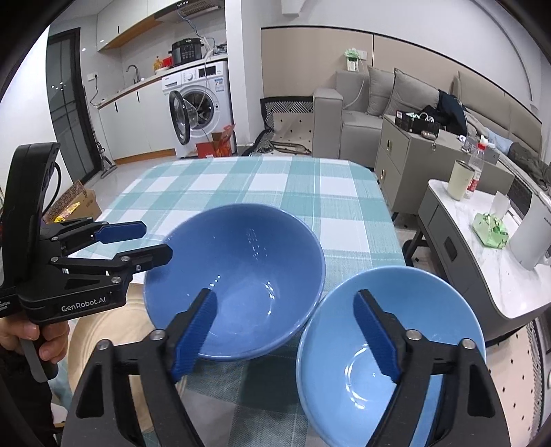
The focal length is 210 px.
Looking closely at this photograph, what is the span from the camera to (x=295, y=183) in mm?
448

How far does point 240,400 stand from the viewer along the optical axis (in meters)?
0.165

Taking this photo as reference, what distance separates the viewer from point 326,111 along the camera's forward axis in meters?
1.149

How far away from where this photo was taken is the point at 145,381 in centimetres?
4.4

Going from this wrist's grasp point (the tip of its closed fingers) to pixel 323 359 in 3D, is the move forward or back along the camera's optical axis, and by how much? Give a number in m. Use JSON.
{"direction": "forward", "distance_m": 0.021}

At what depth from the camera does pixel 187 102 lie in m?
1.247

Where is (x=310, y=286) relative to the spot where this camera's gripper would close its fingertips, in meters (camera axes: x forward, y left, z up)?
(0.044, -0.020, -0.005)

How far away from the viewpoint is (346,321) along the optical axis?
0.570 ft

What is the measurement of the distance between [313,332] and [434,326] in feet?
0.428

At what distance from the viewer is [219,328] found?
0.670 ft

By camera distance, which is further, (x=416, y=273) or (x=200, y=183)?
(x=200, y=183)

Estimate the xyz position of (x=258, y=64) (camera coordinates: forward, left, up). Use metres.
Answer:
(1.438, 0.251, 1.600)

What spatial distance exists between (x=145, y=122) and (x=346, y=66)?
2.049 meters

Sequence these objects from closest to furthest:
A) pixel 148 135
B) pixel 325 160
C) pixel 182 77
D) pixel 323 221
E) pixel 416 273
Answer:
pixel 416 273, pixel 323 221, pixel 325 160, pixel 182 77, pixel 148 135

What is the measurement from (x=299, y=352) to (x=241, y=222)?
16.0 cm

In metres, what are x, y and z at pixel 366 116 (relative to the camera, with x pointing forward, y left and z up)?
(1.396, -0.643, 0.973)

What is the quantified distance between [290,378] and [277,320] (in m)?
0.066

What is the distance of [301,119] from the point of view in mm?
1894

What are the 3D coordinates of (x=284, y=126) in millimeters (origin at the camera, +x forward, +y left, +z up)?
(1976, 15, 1155)

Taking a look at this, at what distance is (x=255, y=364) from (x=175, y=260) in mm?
142

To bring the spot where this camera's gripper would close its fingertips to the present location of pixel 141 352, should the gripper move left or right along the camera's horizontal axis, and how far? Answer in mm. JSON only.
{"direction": "left", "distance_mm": 55}

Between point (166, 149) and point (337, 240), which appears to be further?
point (166, 149)

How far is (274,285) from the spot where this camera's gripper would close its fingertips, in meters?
0.102

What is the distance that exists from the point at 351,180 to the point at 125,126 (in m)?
2.505

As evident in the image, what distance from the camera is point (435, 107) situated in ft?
3.603

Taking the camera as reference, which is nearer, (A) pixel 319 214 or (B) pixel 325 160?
(A) pixel 319 214

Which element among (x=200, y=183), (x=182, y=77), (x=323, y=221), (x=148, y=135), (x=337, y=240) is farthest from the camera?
(x=148, y=135)
